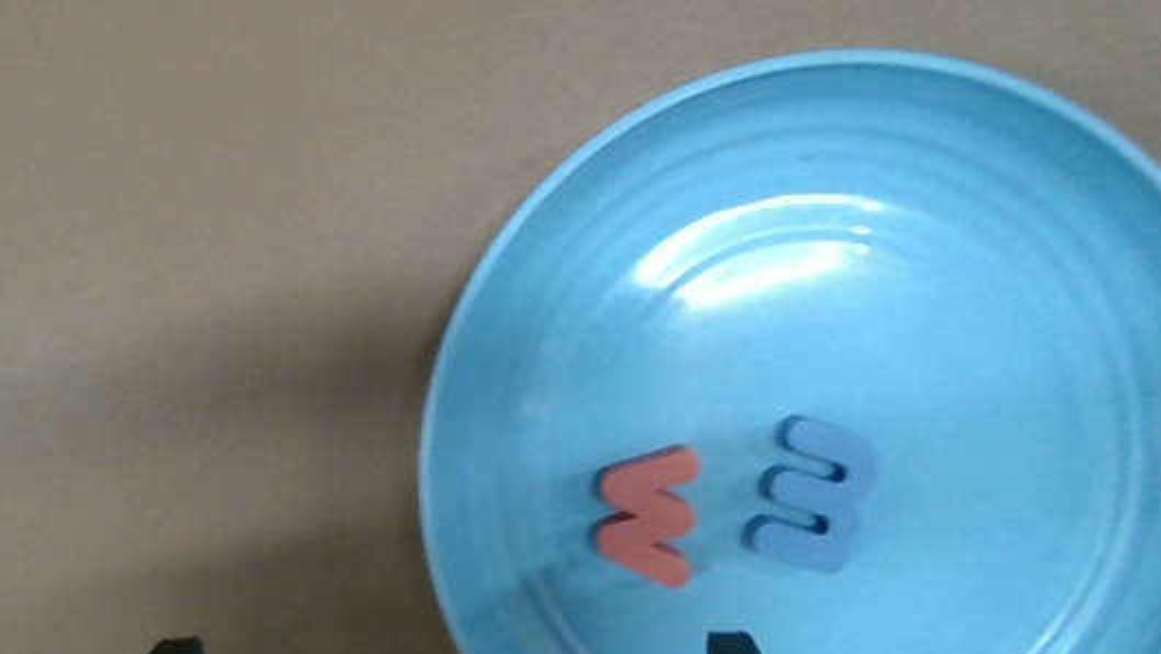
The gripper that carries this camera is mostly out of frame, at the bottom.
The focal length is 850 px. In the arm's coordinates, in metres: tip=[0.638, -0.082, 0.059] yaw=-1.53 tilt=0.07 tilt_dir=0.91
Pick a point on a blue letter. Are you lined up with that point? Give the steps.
Blue letter: at (810, 494)
Spot straight below the gripper: (477, 571)
Offset right in the image ≈ 0.082 m
Offset up in the image ≈ 0.017 m
Image right, in the arm's axes = (cos(yaw), sin(yaw)) = (cos(-1.53), sin(-1.53)) = (0.041, -0.999)
Image up, in the arm's axes = (-sin(yaw), cos(yaw)) = (0.999, 0.041)
Move = offset right × image right + offset up × image up = 0.082 × (0.041, -0.999) + 0.017 × (0.999, 0.041) = (0.020, -0.081) m
Target = tip + move = (0.638, -0.082) + (0.020, -0.081) = (0.658, -0.163) m
Distance to move = √(0.020² + (-0.081)²) = 0.083 m
Lined up (within 0.02 m)? 0.083 ≥ 0.02, so no
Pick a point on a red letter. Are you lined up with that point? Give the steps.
Red letter: at (646, 514)
Spot straight below the gripper: (477, 571)
Offset right in the image ≈ 0.041 m
Offset up in the image ≈ 0.011 m
Image right, in the arm's axes = (cos(yaw), sin(yaw)) = (cos(-1.53), sin(-1.53)) = (0.041, -0.999)
Image up, in the arm's axes = (-sin(yaw), cos(yaw)) = (0.999, 0.041)
Move = offset right × image right + offset up × image up = 0.041 × (0.041, -0.999) + 0.011 × (0.999, 0.041) = (0.013, -0.041) m
Target = tip + move = (0.638, -0.082) + (0.013, -0.041) = (0.651, -0.123) m
Distance to move = √(0.013² + (-0.041)²) = 0.043 m
Lined up (within 0.02 m)? 0.043 ≥ 0.02, so no
